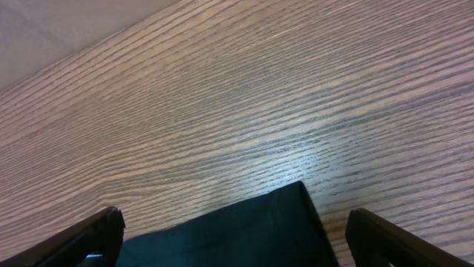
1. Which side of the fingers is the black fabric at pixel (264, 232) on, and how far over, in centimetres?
1.9 centimetres to the right
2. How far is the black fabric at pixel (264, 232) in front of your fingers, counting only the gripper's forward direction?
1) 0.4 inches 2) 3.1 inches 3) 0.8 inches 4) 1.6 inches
4)
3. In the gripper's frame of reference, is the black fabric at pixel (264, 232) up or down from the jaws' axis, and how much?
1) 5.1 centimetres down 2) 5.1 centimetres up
1)
